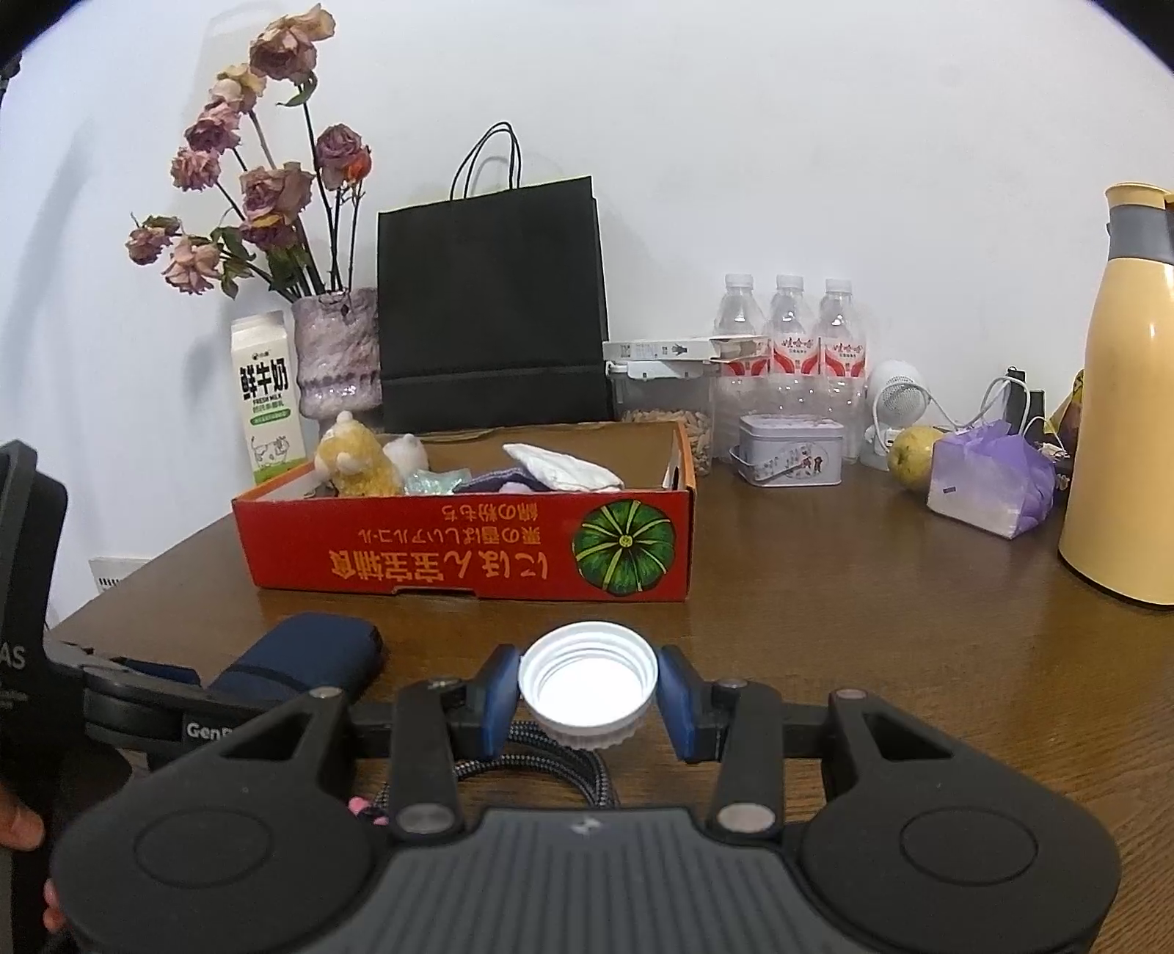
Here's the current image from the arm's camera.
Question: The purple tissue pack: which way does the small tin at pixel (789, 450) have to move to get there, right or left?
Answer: right

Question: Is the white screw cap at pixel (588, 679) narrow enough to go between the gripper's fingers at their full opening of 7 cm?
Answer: yes

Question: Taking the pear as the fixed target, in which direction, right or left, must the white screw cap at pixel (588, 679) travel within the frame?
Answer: right

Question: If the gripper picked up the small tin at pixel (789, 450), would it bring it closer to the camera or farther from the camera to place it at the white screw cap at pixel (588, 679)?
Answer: closer

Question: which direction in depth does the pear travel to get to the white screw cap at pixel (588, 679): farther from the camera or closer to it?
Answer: closer

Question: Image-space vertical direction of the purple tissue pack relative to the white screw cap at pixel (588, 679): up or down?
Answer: up

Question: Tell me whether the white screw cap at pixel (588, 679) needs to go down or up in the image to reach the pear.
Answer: up

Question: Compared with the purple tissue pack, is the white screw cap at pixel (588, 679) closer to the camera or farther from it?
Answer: closer

